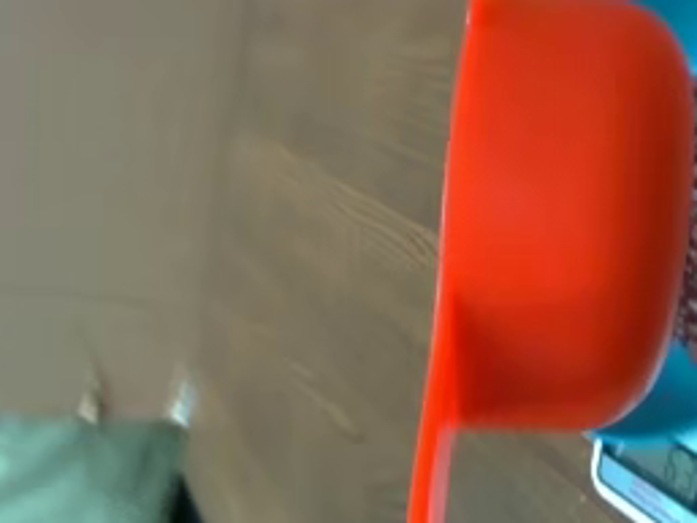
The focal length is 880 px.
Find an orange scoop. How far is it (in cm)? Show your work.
Pixel: (568, 161)
Endpoints: (438, 312), (667, 337)
Apparent size = sqrt((667 - 438)^2 + (337 - 312)^2) = 230 px
Real size ≈ 2.8 cm
Depth = focal length * real size / apparent size = 880 * 2.8 / 230 = 10.7 cm
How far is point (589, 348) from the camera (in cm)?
10.3
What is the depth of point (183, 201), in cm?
97.8
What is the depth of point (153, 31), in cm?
88.9
